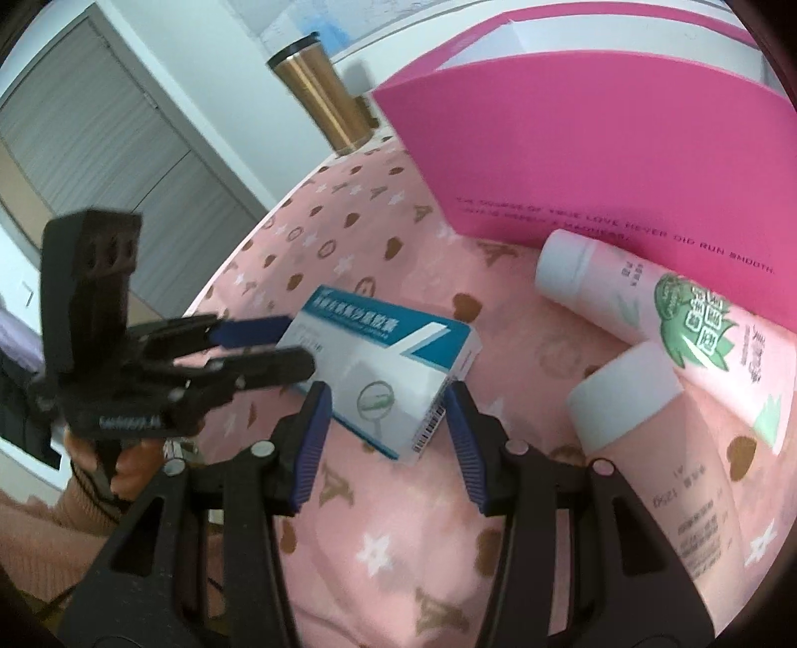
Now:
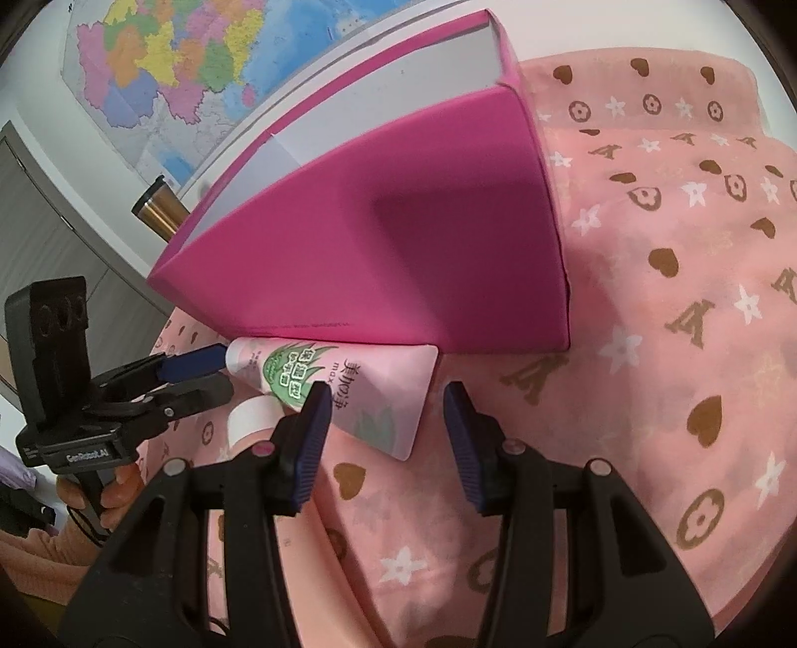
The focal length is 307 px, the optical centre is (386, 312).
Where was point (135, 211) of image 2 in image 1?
[271, 64]
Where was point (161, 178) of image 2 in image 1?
[314, 35]
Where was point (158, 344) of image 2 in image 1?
[263, 227]
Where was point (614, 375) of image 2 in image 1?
out of view
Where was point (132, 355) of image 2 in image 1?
[196, 246]
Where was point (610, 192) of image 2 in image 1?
out of view
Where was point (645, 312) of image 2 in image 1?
out of view
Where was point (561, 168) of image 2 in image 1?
out of view
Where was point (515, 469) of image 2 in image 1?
on the gripper
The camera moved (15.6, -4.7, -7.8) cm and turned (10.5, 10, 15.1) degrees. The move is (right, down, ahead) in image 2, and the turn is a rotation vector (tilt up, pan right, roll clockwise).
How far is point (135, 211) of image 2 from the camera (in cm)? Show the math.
Match in image 1: (271, 64)
Lens distortion: too large to triangulate
Depth by eye ≈ 37.1 cm
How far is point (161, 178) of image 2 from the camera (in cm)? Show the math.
Match in image 1: (314, 35)
Lens distortion: too large to triangulate
Depth by eye ≈ 38.3 cm
